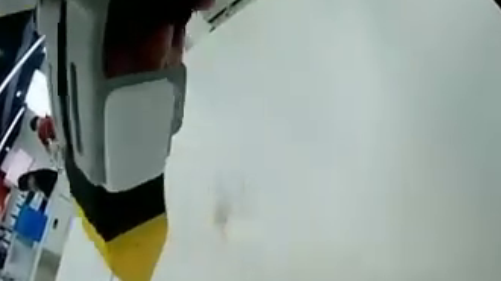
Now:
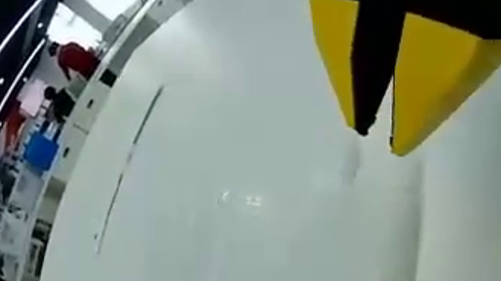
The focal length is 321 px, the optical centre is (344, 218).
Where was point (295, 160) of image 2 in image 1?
[269, 226]
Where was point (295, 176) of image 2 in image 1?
[270, 240]
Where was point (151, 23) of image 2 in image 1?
hidden
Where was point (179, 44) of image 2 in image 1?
hidden
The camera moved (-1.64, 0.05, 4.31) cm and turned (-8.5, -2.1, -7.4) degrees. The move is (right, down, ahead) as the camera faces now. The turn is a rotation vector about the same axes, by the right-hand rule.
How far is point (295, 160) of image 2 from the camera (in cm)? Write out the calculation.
Same point in image 1: (269, 226)
Lens distortion: small
Without the rotation = (269, 226) rotated by (8.5, 2.1, 7.4) degrees = (283, 169)
Parallax in x = 283 - 295 = -12 px
Pixels from centre = 283 - 344 = -61 px
Depth = (focal length · move right - pixels from centre · move ahead) / parallax = (321 · (-1.64) - (-61) · 4.31) / (-12) = (-526.44 - (-262.91)) / (-12) = -263.53 / (-12) = 22.0 cm
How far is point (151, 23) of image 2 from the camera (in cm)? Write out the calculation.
Same point in image 1: hidden, so can't triangulate
Depth by eye ≈ 222.1 cm
